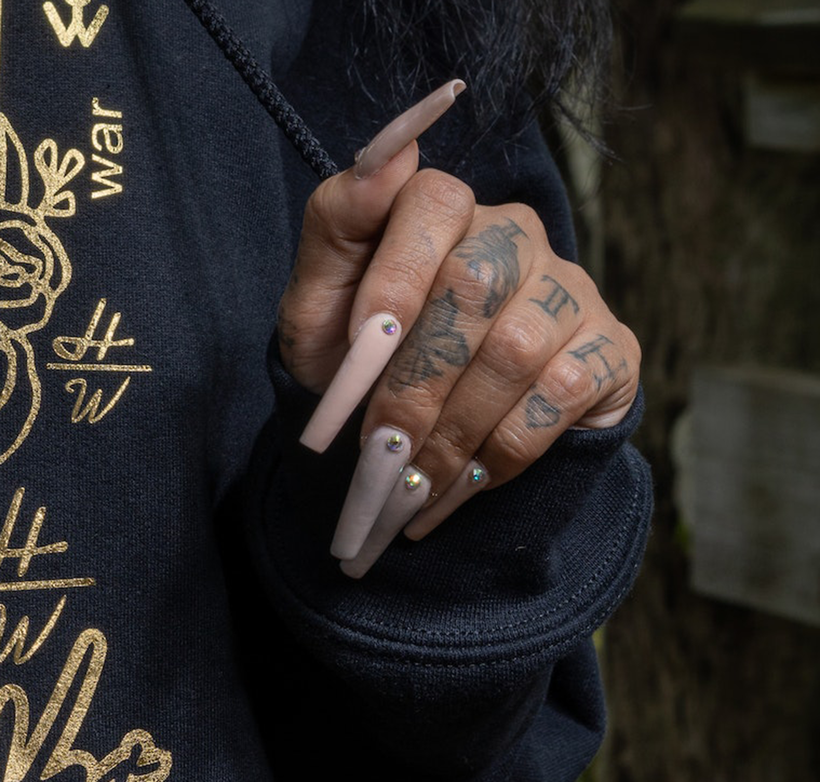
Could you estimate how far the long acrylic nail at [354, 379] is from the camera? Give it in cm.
50 cm
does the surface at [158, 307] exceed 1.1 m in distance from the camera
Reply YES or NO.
NO
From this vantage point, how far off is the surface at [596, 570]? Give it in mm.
595 mm
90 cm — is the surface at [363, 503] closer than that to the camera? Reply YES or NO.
YES
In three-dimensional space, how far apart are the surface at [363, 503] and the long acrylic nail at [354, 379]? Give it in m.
0.04 m
